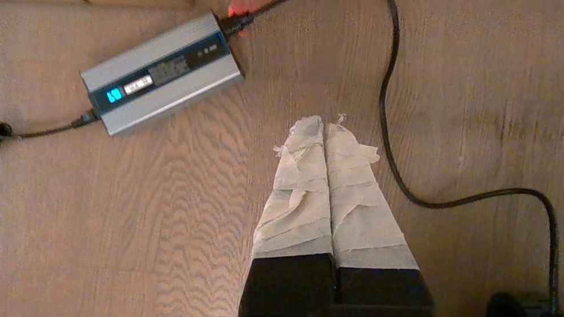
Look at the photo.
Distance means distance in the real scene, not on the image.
Going straight from the spot at <550, 53> to the spot at <266, 46> covers 44.1 cm.
From the viewpoint of this photo, the spot at <126, 308> is 61.1 cm away.
Going straight from the spot at <41, 278> to the spot at <302, 26> covers 58.5 cm.
The camera sees the spot at <302, 26> at a depth of 56.6 cm.
The depth at the spot at <41, 278> is 61.2 cm.
The spot at <550, 53> lies at roughly 56.4 cm from the camera.
